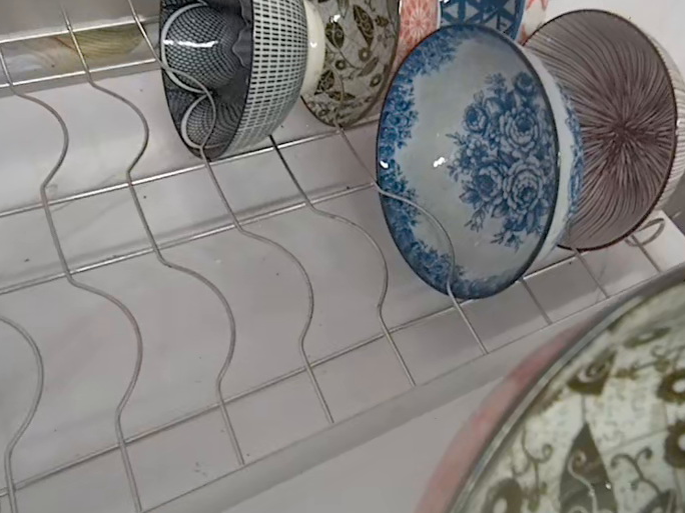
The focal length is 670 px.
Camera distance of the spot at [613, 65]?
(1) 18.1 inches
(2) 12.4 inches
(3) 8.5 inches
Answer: 2
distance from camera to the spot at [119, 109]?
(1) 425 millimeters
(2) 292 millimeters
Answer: 1
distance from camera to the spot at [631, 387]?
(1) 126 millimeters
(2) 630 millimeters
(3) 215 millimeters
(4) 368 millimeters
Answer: 1
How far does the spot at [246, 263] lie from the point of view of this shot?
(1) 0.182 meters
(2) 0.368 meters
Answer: 2
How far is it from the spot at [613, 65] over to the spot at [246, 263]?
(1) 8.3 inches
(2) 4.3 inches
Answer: 1
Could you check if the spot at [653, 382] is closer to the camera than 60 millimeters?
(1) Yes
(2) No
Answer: 2
